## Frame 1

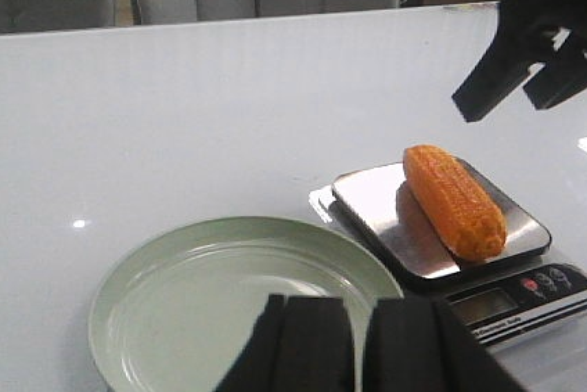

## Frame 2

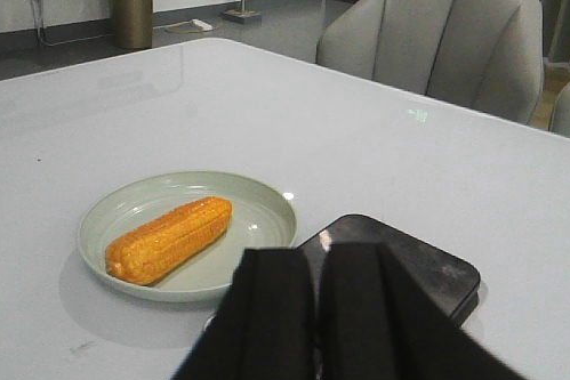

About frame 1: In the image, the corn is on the right.
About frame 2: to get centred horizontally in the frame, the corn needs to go right.
